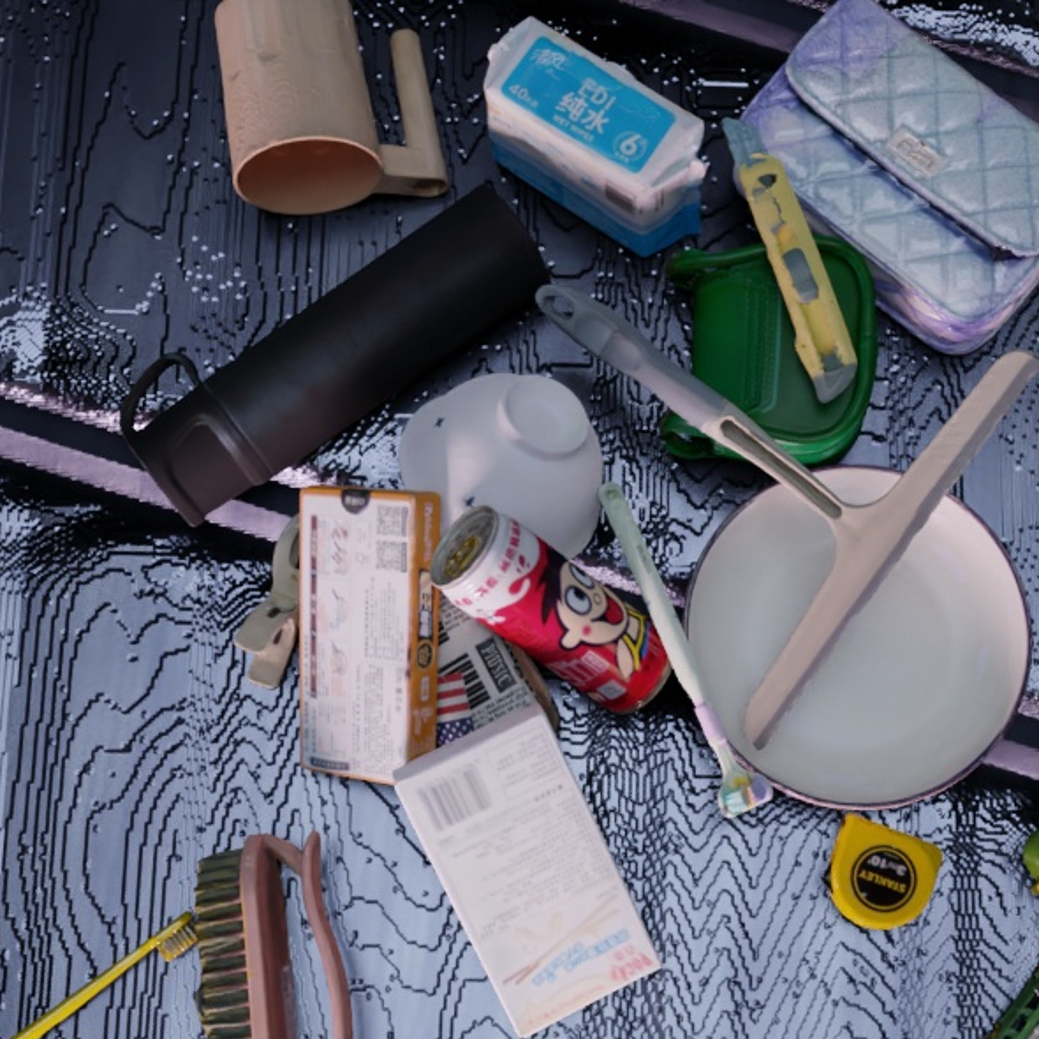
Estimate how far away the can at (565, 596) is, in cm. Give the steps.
Edge pixels: (444, 534), (661, 689)
Physical span across the line of sight ≈ 14.0 cm
Apparent span = √((661 − 444)² + (689 − 534)²) = 267 px
Focal length ≈ 1620 px
Distance = focal length × physical span ÷ apparent span = 1620 × 14.0 ÷ 267 = 84.9 cm
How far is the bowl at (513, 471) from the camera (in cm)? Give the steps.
Edge pixels: (399, 464), (603, 464)
Physical span across the line of sight ≈ 10.9 cm
Apparent span = 603 − 399 = 204 px
Distance = focal length × physical span ÷ apparent span = 1620 × 10.9 ÷ 204 = 86.6 cm
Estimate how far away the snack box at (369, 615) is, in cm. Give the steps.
Edge pixels: (369, 489), (369, 781)
Physical span across the line of sight ≈ 15.3 cm
Apparent span = 781 − 489 = 292 px
Distance = focal length × physical span ÷ apparent span = 1620 × 15.3 ÷ 292 = 84.9 cm
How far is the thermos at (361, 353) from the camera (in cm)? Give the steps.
Edge pixels: (141, 465), (527, 229)
Physical span across the line of sight ≈ 25.0 cm
Apparent span = √((527 − 141)² + (465 − 229)²) = 452 px
Distance = focal length × physical span ÷ apparent span = 1620 × 25.0 ÷ 452 = 89.6 cm
